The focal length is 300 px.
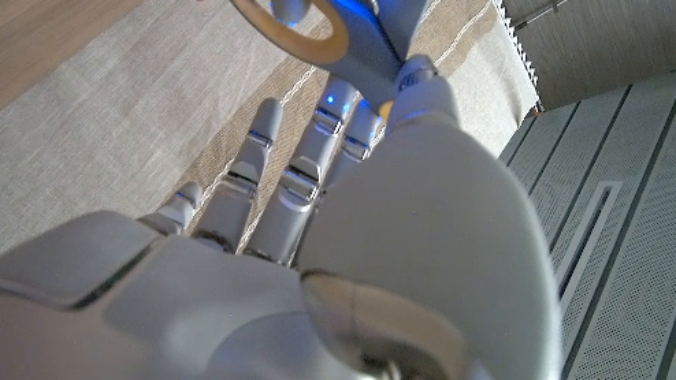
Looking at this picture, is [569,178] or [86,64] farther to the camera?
[569,178]

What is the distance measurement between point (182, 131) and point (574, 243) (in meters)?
1.532

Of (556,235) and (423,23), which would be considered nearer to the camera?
(423,23)

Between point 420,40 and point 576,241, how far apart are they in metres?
1.106

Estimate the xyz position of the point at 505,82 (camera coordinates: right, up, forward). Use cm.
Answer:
(48.8, 29.5, 95.8)

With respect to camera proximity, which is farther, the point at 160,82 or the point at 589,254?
the point at 589,254

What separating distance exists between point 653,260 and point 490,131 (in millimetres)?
776

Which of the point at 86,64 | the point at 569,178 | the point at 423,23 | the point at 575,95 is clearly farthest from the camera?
the point at 575,95

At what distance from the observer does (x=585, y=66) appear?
68.59 inches

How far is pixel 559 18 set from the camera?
1612 millimetres

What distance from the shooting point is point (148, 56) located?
480mm

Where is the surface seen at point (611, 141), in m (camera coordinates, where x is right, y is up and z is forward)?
(1.278, 0.216, 1.600)

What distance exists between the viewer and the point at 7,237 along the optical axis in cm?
39.3

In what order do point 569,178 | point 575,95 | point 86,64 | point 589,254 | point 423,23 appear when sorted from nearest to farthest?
1. point 86,64
2. point 423,23
3. point 589,254
4. point 569,178
5. point 575,95

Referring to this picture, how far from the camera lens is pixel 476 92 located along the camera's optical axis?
900mm

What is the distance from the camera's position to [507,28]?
944 millimetres

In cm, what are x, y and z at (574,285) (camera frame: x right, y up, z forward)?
(87.9, -33.0, 127.0)

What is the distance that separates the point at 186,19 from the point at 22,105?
27.9 centimetres

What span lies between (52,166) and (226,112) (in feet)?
0.918

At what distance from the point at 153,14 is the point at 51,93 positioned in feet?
0.652

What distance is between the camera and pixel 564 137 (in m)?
1.778

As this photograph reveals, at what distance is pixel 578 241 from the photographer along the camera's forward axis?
1.373 meters

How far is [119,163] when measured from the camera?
46.6cm
